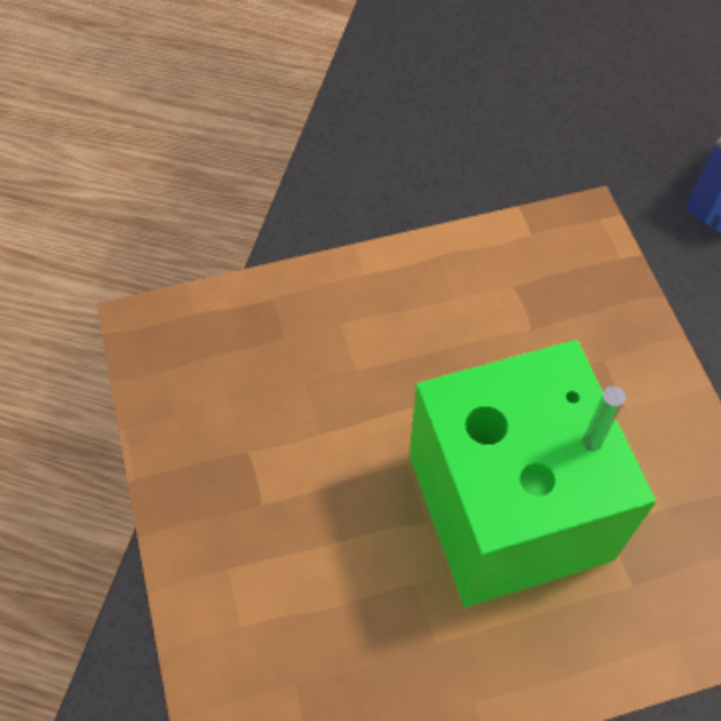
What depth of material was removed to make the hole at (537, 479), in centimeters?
0.8 cm

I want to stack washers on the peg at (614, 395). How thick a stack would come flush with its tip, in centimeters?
4.2 cm

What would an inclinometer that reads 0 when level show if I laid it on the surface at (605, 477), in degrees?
0°

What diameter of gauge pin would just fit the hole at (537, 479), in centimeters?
1.5 cm

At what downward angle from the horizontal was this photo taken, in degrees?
60°

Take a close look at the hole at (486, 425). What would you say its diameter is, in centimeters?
1.8 cm

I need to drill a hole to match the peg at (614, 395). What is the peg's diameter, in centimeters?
0.9 cm

